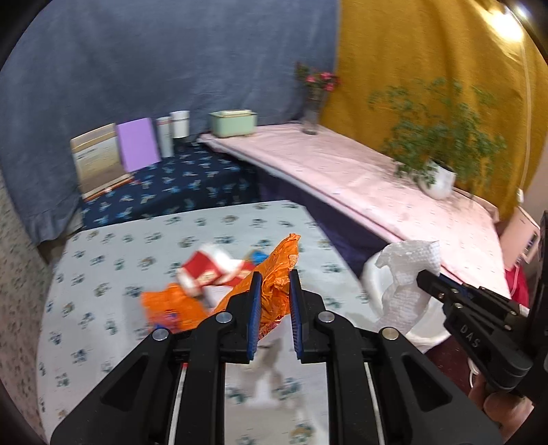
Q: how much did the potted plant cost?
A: Can't tell the plant's price from a photo.
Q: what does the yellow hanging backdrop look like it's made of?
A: It looks like fabric.
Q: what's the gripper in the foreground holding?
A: a crumpled orange wrapper or bag
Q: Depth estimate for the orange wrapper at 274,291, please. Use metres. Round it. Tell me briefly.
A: The distance between the lens and the orange wrapper at 274,291 is 0.12 metres.
